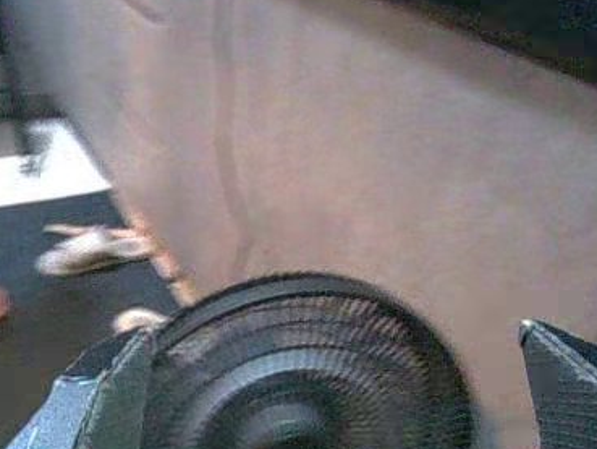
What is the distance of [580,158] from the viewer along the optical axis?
50.8 centimetres

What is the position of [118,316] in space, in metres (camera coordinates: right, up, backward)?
(-0.363, -0.187, -1.315)

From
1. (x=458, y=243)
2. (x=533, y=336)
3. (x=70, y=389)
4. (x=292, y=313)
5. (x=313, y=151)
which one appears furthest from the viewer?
(x=313, y=151)

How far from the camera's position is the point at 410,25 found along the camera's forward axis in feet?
2.096

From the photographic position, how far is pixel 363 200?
0.758m

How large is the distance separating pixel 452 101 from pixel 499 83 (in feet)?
0.181

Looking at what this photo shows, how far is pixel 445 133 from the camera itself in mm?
625

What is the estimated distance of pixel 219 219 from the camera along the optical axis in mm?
1129

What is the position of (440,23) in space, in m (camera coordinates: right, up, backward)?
(0.124, 0.175, -0.603)

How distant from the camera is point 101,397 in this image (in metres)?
0.083

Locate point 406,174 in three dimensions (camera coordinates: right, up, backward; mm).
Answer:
(109, 50, -683)

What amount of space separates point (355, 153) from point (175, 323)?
0.338 meters

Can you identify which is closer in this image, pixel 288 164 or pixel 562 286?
pixel 562 286

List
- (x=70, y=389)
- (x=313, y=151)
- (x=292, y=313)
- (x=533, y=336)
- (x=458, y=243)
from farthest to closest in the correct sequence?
(x=313, y=151)
(x=458, y=243)
(x=292, y=313)
(x=533, y=336)
(x=70, y=389)

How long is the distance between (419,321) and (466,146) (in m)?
0.169

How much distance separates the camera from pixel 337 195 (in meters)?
0.801

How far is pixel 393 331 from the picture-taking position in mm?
539

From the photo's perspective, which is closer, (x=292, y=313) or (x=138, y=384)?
(x=138, y=384)

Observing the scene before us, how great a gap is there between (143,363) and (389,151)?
617 mm

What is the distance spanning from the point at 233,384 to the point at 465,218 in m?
0.268

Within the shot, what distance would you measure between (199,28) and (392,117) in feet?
1.588

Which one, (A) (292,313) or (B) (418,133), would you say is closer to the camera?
(A) (292,313)

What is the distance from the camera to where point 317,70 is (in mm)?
794
